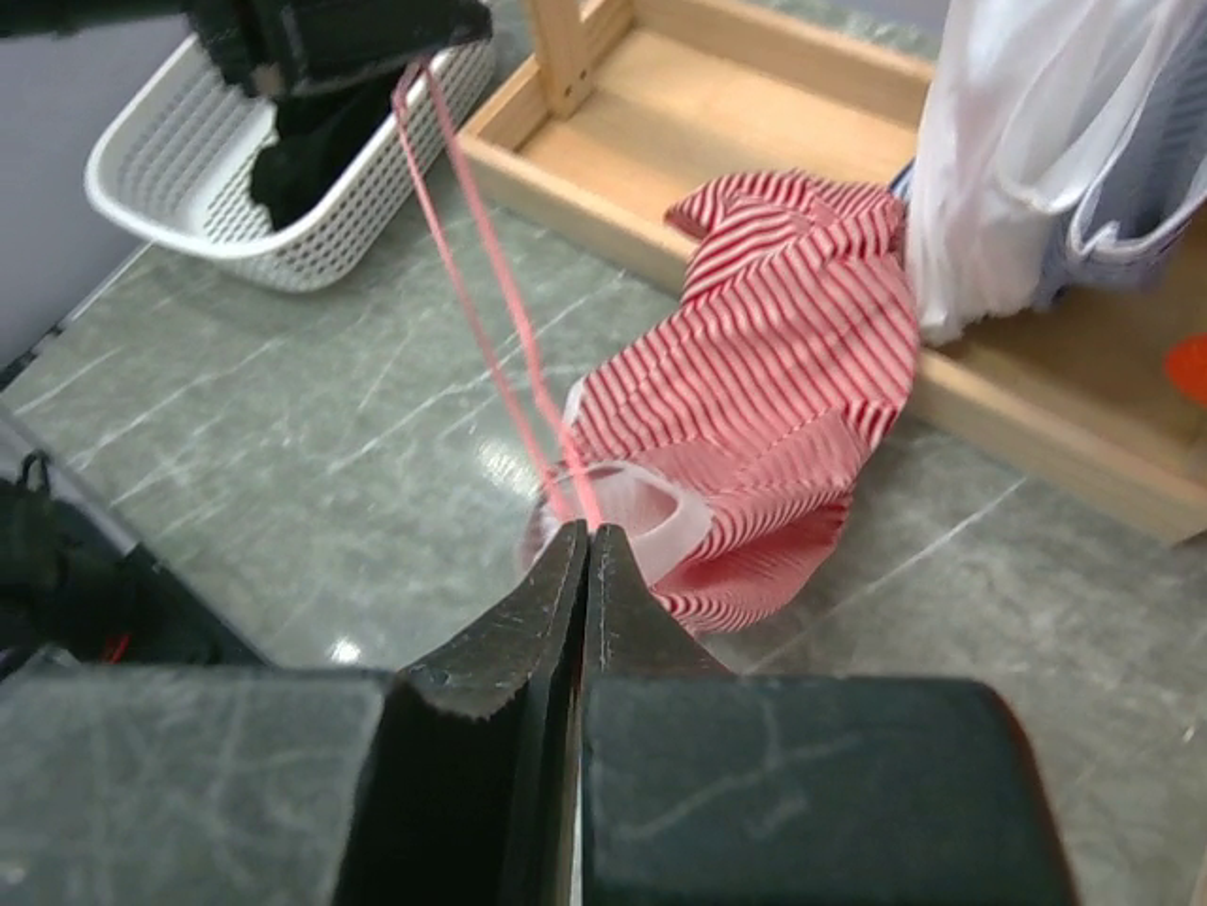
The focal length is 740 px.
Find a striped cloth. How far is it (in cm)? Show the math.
Pixel: (764, 391)
Endpoints: (641, 338), (872, 450)
Apparent span = √((872 - 641)² + (450 - 338)²) = 257 px
Real span ≈ 16.3 cm
Depth = focal length × real span / apparent span = 740 × 16.3 / 257 = 46.9 cm
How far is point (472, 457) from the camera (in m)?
0.528
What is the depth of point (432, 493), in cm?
52.2
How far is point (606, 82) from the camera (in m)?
0.648
